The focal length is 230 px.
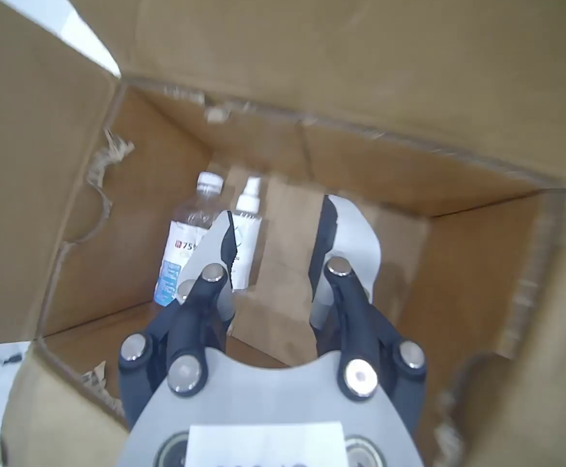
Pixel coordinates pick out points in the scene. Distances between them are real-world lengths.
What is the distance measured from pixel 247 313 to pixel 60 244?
0.20 metres

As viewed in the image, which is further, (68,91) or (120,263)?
(120,263)

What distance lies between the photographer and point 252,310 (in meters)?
0.30

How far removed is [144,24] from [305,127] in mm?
109

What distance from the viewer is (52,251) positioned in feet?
0.56

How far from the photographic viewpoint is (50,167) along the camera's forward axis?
0.15m

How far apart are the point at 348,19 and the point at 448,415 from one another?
212mm

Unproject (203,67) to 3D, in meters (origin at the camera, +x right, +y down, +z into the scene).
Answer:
(-0.050, -0.100, 0.131)

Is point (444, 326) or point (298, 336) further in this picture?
point (298, 336)

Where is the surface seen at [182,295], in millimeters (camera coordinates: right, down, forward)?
(-35, 22, 81)

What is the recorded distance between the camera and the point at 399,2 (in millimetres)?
69

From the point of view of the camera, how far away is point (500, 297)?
0.402 ft

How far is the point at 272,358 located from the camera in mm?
288

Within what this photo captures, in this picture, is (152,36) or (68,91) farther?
(68,91)

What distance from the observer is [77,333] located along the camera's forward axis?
0.20 m

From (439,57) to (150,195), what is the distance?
25.6cm

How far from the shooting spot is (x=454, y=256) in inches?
7.06
